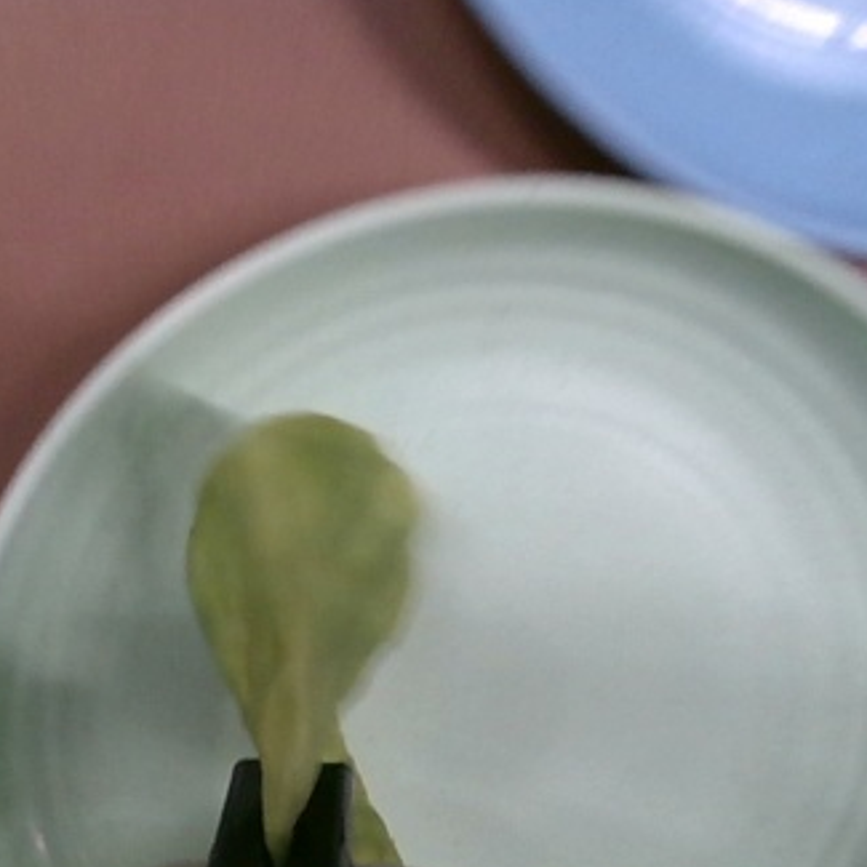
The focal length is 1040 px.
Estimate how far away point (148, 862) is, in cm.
19.7
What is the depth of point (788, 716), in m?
0.203
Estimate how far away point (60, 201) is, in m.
0.186
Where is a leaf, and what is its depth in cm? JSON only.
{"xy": [297, 566], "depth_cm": 15.4}
